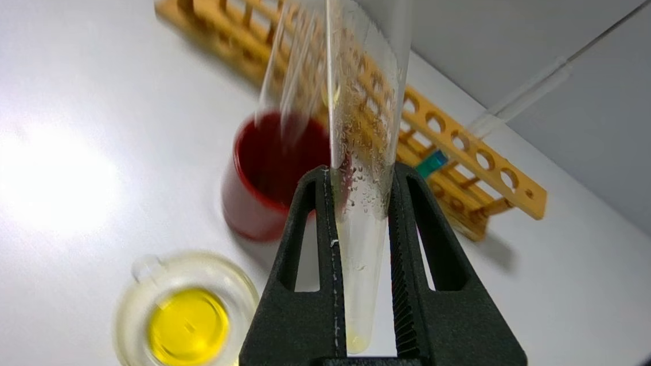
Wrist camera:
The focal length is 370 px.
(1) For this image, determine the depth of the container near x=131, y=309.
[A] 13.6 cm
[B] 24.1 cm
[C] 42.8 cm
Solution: B
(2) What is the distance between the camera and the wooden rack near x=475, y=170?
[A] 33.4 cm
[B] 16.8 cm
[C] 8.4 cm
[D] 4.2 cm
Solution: A
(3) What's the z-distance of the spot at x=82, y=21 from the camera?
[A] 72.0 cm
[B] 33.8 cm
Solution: B
